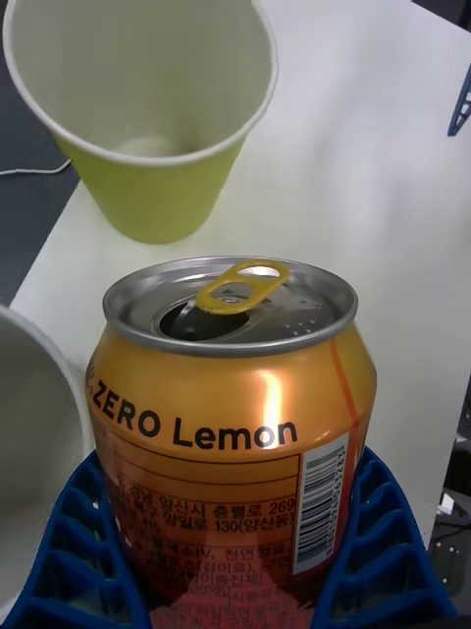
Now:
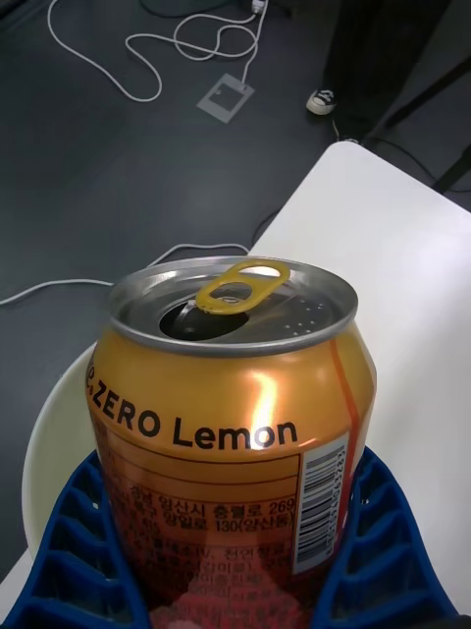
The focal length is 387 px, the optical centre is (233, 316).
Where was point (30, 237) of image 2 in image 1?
out of view
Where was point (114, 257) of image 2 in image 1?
[39, 145]
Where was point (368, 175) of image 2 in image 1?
out of view
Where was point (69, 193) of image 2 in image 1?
out of view
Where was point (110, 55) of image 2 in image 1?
out of view
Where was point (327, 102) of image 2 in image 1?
out of view
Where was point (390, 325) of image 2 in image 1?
[305, 80]
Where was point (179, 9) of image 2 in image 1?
out of view
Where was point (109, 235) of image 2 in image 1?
[28, 123]
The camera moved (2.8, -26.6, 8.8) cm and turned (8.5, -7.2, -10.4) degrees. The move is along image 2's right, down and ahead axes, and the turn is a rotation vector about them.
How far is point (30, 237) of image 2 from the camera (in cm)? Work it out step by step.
In image 1: out of view, so can't triangulate
Depth by eye: about 136.4 cm
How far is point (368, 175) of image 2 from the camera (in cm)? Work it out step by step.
In image 1: out of view, so can't triangulate
Depth by eye: about 63.8 cm
